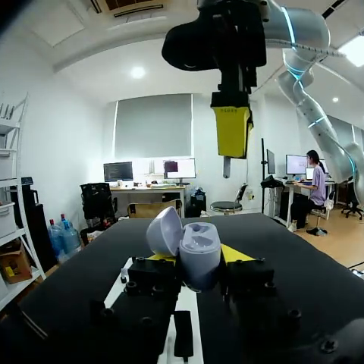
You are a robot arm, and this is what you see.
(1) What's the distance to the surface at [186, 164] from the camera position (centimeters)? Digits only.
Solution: 270.4
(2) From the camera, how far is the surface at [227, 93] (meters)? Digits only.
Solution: 0.097
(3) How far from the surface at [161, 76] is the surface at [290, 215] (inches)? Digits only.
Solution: 118.3
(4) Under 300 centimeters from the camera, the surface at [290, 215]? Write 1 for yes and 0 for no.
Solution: 1
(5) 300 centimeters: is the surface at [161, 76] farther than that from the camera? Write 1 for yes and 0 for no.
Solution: 0
